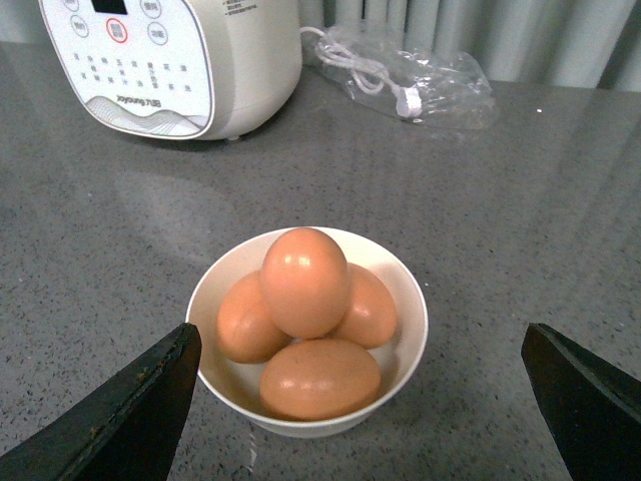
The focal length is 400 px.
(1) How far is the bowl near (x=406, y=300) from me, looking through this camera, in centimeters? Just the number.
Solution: 20.9
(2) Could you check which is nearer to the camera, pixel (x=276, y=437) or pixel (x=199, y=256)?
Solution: pixel (x=276, y=437)
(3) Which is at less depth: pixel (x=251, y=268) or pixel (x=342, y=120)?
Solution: pixel (x=251, y=268)
